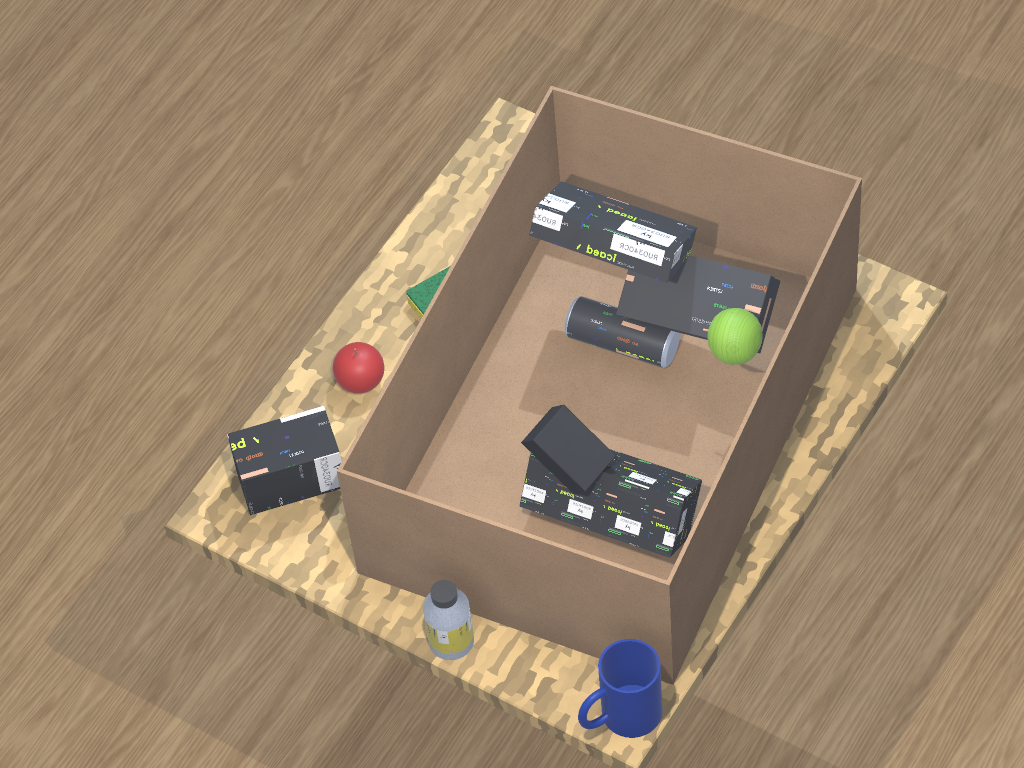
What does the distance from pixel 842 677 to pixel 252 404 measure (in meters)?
1.05

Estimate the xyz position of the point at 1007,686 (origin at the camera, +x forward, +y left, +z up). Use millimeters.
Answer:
(4464, -733, -448)

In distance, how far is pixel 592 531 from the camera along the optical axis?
3.55m

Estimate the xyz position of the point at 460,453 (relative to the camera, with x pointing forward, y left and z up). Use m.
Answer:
(3.626, 0.062, -0.084)

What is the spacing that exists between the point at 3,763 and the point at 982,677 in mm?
1462

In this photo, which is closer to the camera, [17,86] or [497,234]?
[497,234]

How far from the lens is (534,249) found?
3791mm

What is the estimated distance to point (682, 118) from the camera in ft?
16.80

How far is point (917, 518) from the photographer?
15.220ft

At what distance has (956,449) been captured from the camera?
15.441 ft

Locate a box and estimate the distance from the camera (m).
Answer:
[621, 502], 3.479 m

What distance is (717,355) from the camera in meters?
3.52

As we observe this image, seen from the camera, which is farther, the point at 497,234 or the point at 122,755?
the point at 122,755

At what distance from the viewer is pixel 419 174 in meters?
5.09

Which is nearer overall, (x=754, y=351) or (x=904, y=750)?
(x=754, y=351)

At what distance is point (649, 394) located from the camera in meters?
3.66

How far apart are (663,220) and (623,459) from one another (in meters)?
0.29

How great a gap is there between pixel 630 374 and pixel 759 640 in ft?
3.19
